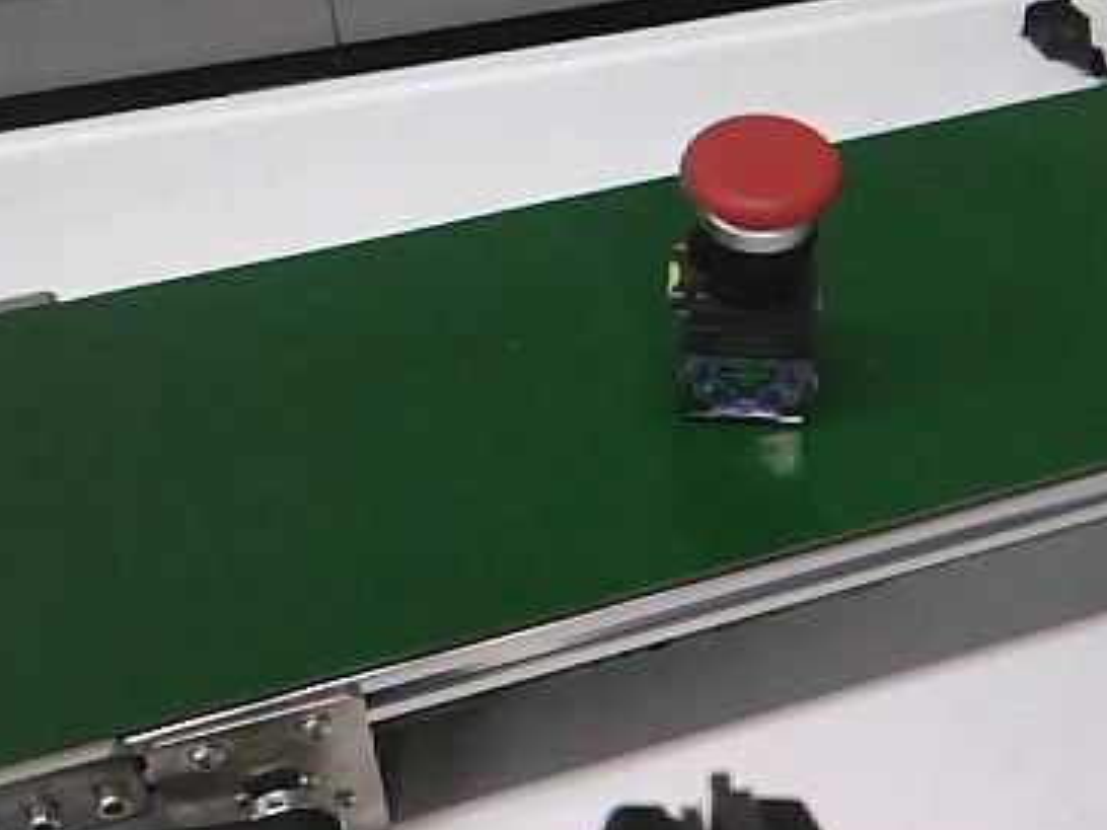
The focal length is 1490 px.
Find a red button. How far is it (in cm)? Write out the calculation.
Location: (761, 171)
Opposite edges: (682, 173), (840, 173)
Apparent size = 840 − 682 = 158 px
Real size ≈ 3.6 cm
Depth = focal length × real size ÷ apparent size = 1490 × 3.6 ÷ 158 = 33.9 cm
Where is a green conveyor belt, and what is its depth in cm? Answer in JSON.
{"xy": [77, 521], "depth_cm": 37.2}
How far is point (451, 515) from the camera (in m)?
0.376
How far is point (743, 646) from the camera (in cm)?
43.6
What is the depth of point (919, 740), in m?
0.418
